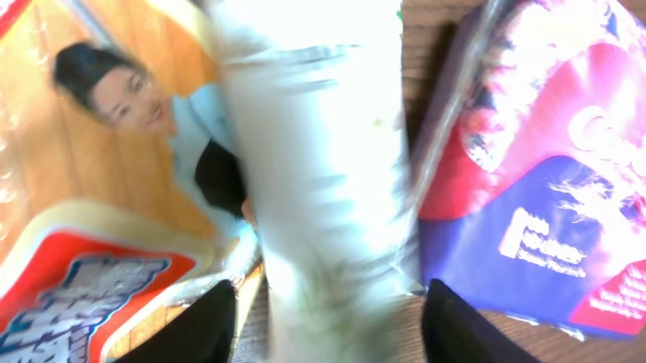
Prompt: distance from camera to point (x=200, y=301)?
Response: 7.8 centimetres

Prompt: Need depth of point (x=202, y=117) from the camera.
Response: 9.5 centimetres

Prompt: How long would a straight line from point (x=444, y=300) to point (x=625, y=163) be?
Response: 10.2 centimetres

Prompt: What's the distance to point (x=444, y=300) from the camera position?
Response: 7.8 centimetres

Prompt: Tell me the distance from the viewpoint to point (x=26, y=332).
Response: 7.7 centimetres

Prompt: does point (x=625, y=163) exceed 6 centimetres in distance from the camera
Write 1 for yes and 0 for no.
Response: 1

